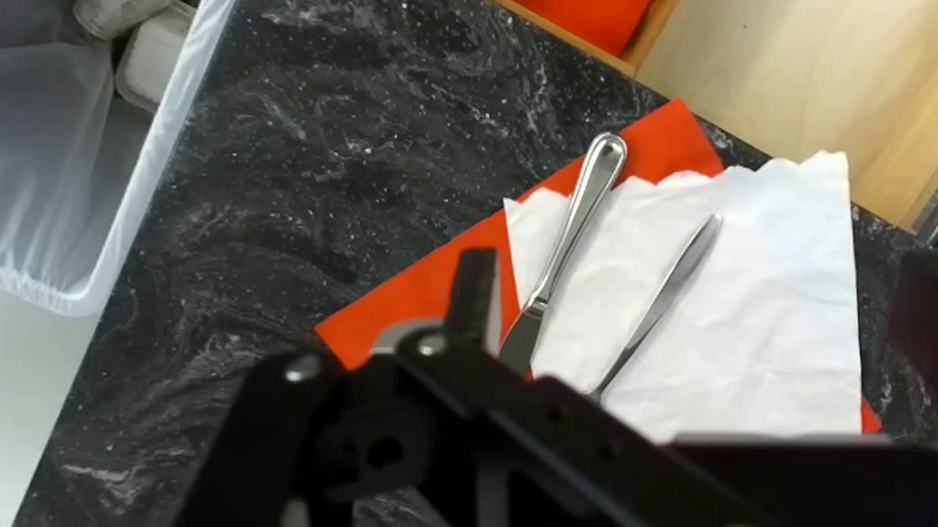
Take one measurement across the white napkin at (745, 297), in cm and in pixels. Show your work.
True span ≈ 17.9 cm
Edge pixels: (548, 307), (854, 292)
Apparent span = √((854 - 548)² + (307 - 292)²) = 306 px
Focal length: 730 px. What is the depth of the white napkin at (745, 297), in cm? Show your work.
Depth = focal length × true span / apparent span = 730 × 17.9 / 306 = 42.7 cm
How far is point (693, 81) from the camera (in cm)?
55.6
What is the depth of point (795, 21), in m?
0.546
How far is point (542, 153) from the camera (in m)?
0.413
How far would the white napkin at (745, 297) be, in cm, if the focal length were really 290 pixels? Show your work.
Depth = focal length × true span / apparent span = 290 × 17.9 / 306 = 17.0 cm
